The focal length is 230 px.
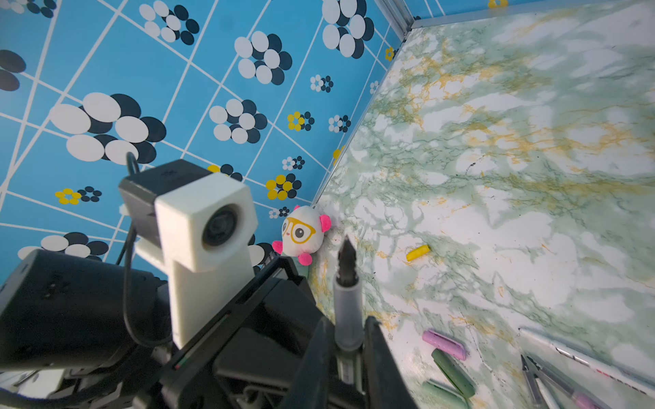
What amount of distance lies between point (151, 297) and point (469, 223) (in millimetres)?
369

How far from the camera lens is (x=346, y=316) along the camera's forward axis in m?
0.083

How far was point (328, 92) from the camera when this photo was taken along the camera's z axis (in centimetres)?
58.8

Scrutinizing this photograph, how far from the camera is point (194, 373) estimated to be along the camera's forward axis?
10.3 cm

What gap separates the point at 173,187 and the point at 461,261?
351 millimetres

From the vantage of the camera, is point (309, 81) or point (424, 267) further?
point (309, 81)

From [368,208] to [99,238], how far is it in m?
0.554

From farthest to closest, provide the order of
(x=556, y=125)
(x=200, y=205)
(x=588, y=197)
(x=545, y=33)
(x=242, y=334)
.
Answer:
(x=545, y=33)
(x=556, y=125)
(x=588, y=197)
(x=242, y=334)
(x=200, y=205)

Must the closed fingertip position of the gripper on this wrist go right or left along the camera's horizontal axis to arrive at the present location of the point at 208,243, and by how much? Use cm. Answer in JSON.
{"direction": "left", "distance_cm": 5.8}

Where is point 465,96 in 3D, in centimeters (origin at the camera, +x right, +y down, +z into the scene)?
(22.4, -17.3, 41.1)

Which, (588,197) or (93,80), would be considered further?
(93,80)

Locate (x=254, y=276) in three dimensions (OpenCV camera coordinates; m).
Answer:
(-0.060, 0.050, 0.158)

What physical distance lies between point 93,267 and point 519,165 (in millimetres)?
445

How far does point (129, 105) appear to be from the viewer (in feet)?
1.325

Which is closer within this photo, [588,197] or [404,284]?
[588,197]

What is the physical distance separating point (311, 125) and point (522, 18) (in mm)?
450

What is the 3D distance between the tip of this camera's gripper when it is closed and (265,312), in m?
0.061

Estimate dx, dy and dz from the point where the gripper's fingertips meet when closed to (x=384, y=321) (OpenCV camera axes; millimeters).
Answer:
(74, 138, 285)

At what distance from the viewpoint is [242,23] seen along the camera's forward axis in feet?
1.442

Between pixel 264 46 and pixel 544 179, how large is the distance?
21.03 inches

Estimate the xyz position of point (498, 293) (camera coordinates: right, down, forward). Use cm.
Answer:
(20.0, 11.1, 29.0)

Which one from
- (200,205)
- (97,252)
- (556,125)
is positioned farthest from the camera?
(97,252)

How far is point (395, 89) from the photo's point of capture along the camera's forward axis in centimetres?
54.7

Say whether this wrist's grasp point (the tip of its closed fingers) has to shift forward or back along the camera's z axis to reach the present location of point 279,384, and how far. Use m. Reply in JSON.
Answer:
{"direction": "back", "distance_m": 0.030}

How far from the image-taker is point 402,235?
0.408 metres

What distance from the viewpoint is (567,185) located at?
0.906 ft

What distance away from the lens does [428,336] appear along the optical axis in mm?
321
